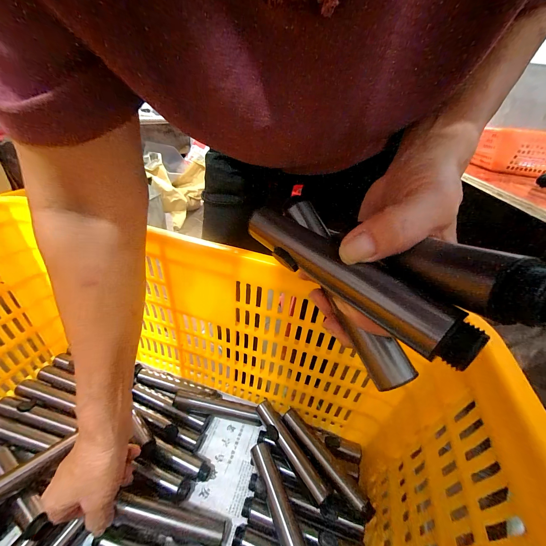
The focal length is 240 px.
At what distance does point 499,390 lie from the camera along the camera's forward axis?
170mm

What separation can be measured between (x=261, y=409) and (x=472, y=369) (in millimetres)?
292

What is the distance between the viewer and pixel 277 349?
0.341 metres

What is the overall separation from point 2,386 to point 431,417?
23.66 inches

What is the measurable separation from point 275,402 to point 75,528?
0.905 feet

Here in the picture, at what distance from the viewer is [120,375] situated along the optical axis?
25.4 centimetres

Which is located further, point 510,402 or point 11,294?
point 11,294

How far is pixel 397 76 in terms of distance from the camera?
7.12 inches

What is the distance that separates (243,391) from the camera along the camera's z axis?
41.3 cm

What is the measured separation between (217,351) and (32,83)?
340 mm

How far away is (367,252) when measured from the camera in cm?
12.6

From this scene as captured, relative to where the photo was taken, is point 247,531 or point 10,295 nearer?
point 247,531

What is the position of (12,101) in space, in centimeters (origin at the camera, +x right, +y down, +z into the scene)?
(-15.3, -10.1, 14.3)

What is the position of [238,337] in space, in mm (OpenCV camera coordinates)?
(-50, 92, 350)

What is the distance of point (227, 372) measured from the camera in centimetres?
40.5

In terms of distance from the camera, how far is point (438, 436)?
22.3cm

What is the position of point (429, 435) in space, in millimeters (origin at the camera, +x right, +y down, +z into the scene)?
(151, 156, 235)

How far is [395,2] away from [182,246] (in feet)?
0.900

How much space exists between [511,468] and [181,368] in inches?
16.80

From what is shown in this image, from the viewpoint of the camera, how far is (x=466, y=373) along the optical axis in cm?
20.3

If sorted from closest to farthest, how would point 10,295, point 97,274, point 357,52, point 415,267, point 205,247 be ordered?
1. point 415,267
2. point 357,52
3. point 97,274
4. point 205,247
5. point 10,295

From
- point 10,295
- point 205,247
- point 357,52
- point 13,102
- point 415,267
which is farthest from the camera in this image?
point 10,295

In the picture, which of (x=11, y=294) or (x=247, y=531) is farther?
(x=11, y=294)
